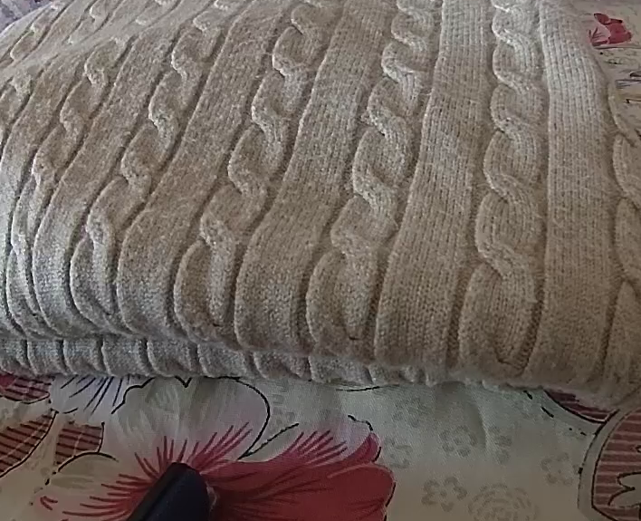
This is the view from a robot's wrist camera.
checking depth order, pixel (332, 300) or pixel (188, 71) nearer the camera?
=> pixel (332, 300)
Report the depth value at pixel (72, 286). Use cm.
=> 11.7 cm
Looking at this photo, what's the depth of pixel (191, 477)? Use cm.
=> 11.0 cm
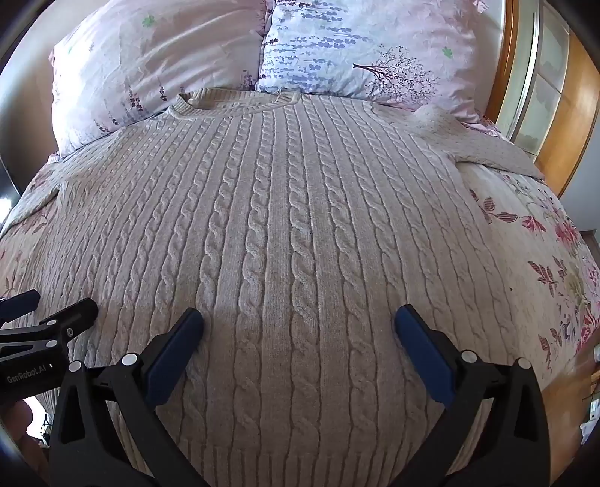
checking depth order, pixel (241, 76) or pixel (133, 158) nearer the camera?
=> pixel (133, 158)
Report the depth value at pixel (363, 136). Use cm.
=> 23.5 cm
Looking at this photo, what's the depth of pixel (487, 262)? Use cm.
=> 13.5 cm
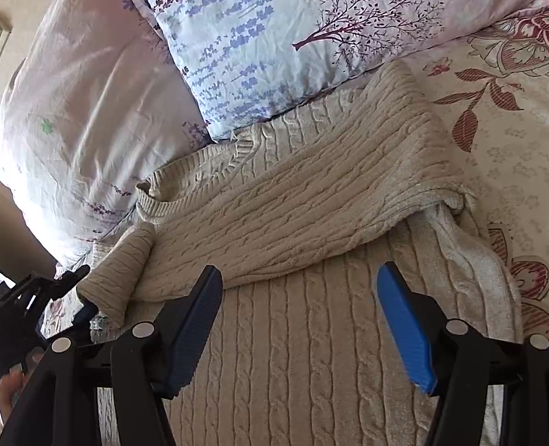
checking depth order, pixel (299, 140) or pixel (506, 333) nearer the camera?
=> pixel (506, 333)
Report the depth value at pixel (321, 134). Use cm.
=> 23.9 cm
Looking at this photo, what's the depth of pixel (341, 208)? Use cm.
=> 18.1 cm
